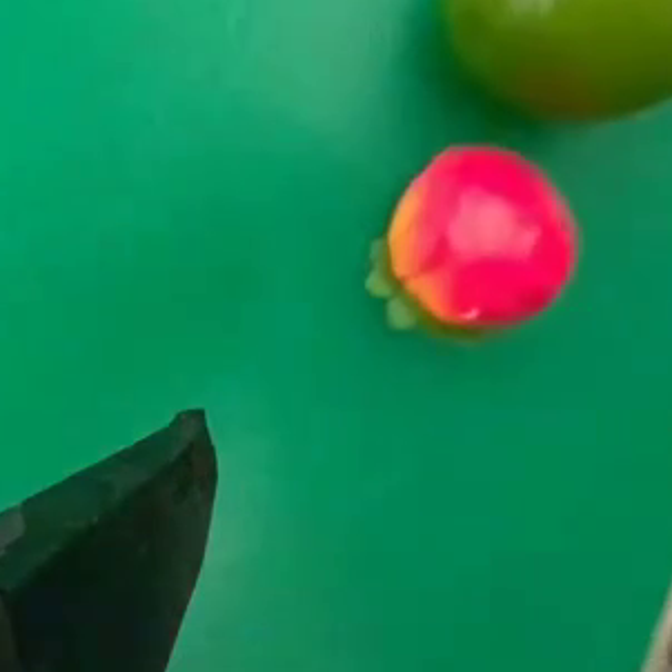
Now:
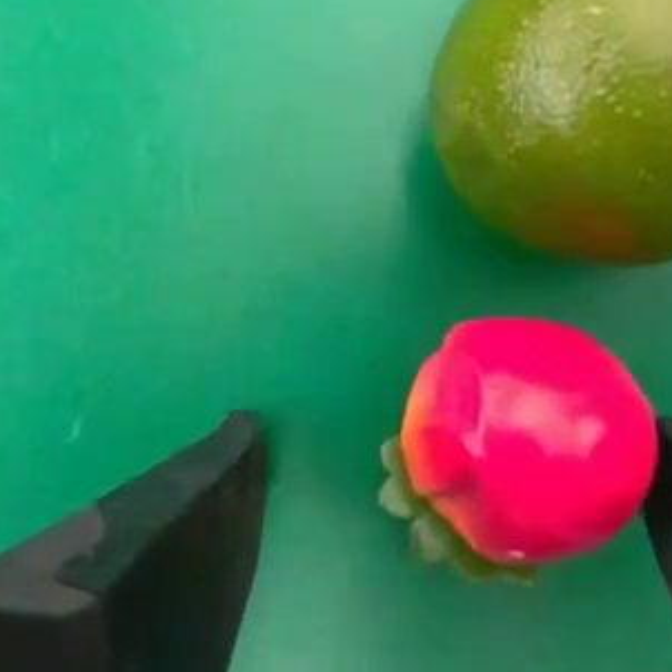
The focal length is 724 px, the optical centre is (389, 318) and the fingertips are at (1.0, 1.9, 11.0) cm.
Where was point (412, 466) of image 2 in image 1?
[395, 255]
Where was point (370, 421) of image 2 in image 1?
[365, 232]
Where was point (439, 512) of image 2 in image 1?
[412, 290]
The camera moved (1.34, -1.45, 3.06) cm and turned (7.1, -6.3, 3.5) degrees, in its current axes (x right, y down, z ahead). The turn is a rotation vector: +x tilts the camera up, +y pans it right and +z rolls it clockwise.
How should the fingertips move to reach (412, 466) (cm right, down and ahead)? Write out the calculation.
Same point in image 1: (395, 255)
Lens distortion: small
Without the rotation = (395, 255) rotated by (-7.1, 6.3, -3.5) degrees = (474, 342)
Parallax in y = 342 - 466 = -124 px
Pixels from centre = 342 - 318 = 24 px
Depth = (focal length × move down - pixels from centre × move ahead) / parallax = (724 × (-1.45) - 24 × 3.06) / (-124) = (-1049.8 - 73.44) / (-124) = -1123.24 / (-124) = 9.1 cm
Right of the camera = (x - centre x) × depth / focal length = (412 - 389) × 9.1 / 724 = 0.3 cm
Down from the camera = (y - centre y) × depth / focal length = (466 - 318) × 9.1 / 724 = 1.9 cm
Offset = (right, down, depth) - fingertips = (0.3, 1.9, 9.1) - (1.0, 1.9, 11.0) = (-0.7, 0.0, -1.9) cm
Is that point where the fingertips would close? yes
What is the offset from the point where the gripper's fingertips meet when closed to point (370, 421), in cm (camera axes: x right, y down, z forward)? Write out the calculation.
Same point in image 1: (365, 232)
Lens distortion: small
Without the rotation = (365, 232) rotated by (-7.1, 6.3, -3.5) degrees = (442, 321)
Parallax in y = 321 - 421 = -100 px
Pixels from centre = 321 - 318 = 3 px
Depth = (focal length × move down - pixels from centre × move ahead) / parallax = (724 × (-1.45) - 3 × 3.06) / (-100) = (-1049.8 - 9.18) / (-100) = -1058.98 / (-100) = 10.6 cm
Right of the camera = (x - centre x) × depth / focal length = (370 - 389) × 10.6 / 724 = -0.3 cm
Down from the camera = (y - centre y) × depth / focal length = (421 - 318) × 10.6 / 724 = 1.5 cm
Offset = (right, down, depth) - fingertips = (-0.3, 1.5, 10.6) - (1.0, 1.9, 11.0) = (-1.3, -0.4, -0.4) cm
Is that point where the fingertips would close? yes
